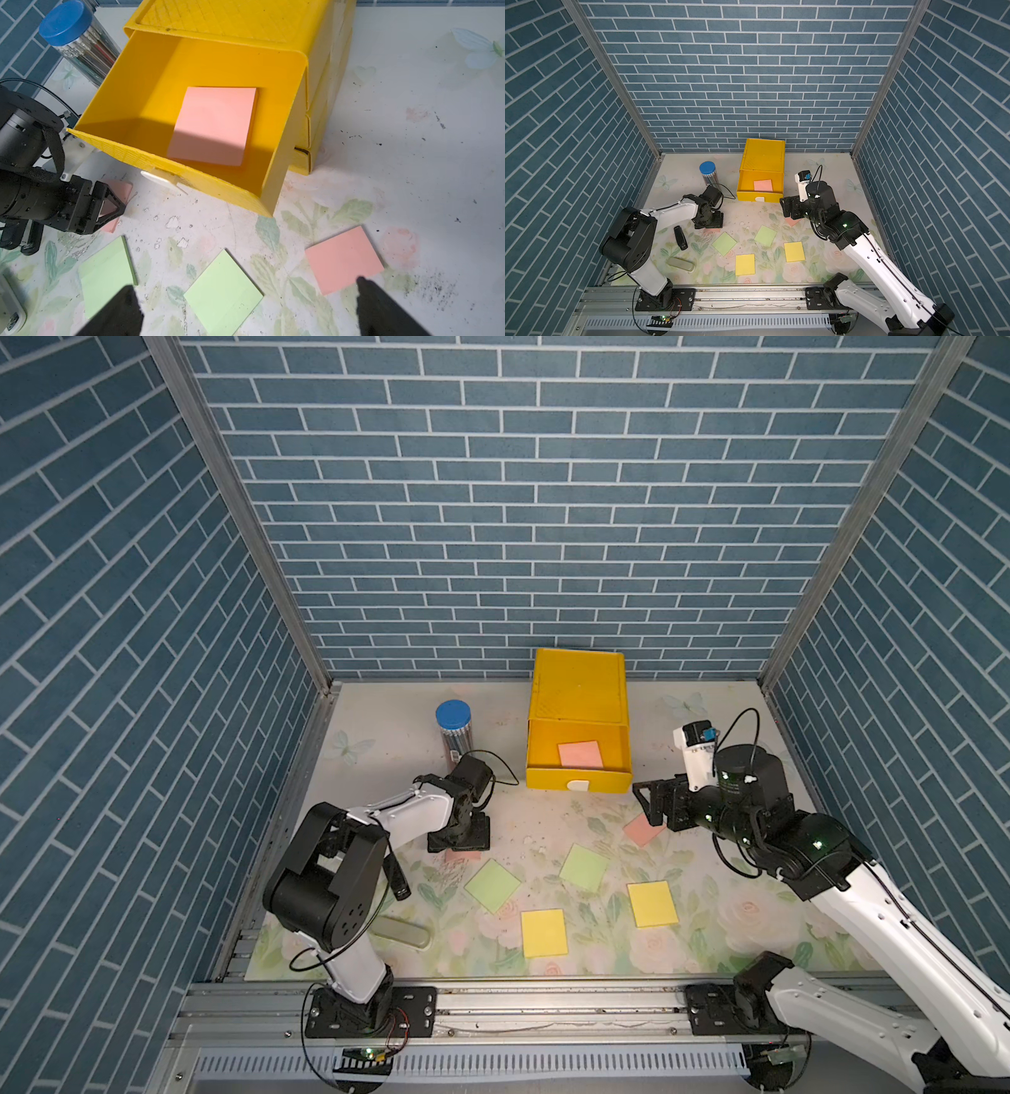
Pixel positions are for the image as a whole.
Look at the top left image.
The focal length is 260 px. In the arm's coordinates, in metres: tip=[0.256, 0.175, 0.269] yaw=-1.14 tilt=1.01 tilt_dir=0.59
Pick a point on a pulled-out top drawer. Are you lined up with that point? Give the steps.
Pulled-out top drawer: at (148, 93)
Going straight down, the gripper lands at: (299, 302)
Gap right in the picture ≈ -0.140 m
Gap up in the picture ≈ 0.193 m
Picture right, in the arm's axes = (cos(yaw), sin(yaw)) = (cos(-1.14), sin(-1.14)) = (0.418, -0.909)
Picture up, in the arm's axes = (-sin(yaw), cos(yaw)) = (0.909, 0.418)
Move = gap right · picture right + gap up · picture up = -0.140 · (0.418, -0.909) + 0.193 · (0.909, 0.418) = (0.117, 0.208) m
Target = tip + move = (0.256, 0.175) + (0.117, 0.208) = (0.373, 0.383) m
Distance to move = √(0.117² + 0.208²) = 0.239 m
Lined up (within 0.02 m)? 0.239 ≥ 0.02, so no
